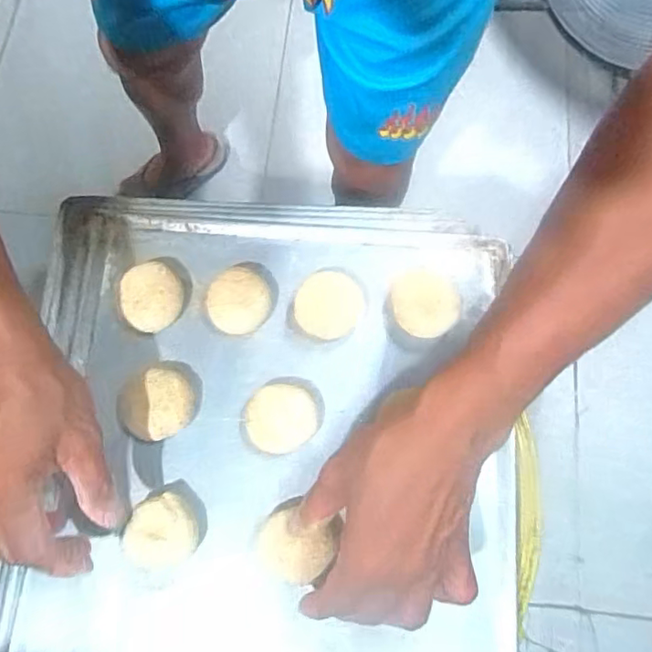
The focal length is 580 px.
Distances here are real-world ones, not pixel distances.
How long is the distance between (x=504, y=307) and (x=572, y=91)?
106.2 centimetres

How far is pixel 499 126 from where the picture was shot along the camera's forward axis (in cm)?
115.6

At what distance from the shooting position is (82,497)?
1.119 feet

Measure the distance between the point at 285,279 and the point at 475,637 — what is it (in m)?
0.283

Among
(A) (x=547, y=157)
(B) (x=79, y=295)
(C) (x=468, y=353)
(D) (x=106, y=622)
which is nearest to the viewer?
(C) (x=468, y=353)

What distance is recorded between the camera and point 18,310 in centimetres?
32.3

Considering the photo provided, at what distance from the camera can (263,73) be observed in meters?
1.169

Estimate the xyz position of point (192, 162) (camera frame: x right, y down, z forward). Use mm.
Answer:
(-233, -286, 1003)

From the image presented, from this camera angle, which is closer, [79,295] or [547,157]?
[79,295]

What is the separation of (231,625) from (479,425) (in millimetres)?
231

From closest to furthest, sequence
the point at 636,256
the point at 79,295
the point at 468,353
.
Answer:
1. the point at 636,256
2. the point at 468,353
3. the point at 79,295

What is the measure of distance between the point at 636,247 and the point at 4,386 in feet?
1.071

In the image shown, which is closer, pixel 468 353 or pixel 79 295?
pixel 468 353

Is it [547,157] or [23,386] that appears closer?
[23,386]

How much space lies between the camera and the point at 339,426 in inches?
16.57

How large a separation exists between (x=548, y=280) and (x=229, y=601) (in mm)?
297

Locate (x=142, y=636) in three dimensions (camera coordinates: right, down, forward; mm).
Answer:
(-122, 207, 384)

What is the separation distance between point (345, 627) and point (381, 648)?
0.027m

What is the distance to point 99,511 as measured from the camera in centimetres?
34.7

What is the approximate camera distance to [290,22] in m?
1.184

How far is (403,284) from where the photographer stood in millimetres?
436

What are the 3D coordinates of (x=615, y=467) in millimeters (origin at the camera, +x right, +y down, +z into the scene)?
(486, 237, 965)

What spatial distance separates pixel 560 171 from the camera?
1141 millimetres
